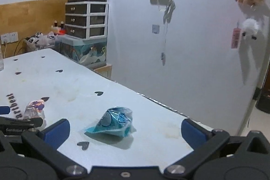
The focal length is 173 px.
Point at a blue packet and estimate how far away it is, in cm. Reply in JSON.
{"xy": [114, 121], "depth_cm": 34.1}
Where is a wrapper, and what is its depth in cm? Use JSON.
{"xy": [35, 109], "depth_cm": 35.0}
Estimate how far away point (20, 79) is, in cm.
59.2
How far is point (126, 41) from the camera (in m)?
1.252
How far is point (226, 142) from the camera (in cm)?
7.5
